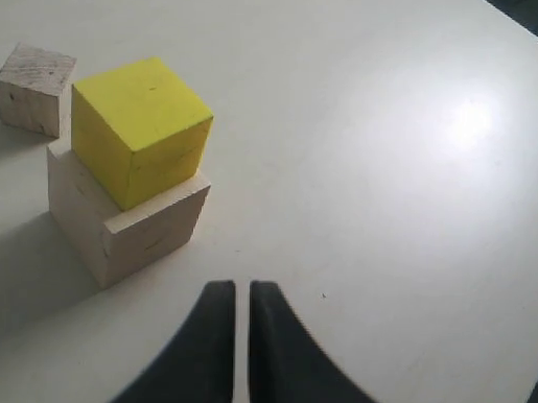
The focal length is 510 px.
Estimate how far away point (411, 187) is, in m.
0.526
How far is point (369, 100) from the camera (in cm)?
59.5
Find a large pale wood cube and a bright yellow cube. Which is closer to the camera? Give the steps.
Large pale wood cube: pixel (135, 227), depth ≈ 32.5 cm
Bright yellow cube: pixel (139, 132), depth ≈ 28.7 cm
Compare the depths: 28.7 < 32.5
Closer: bright yellow cube
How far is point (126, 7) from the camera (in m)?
0.577
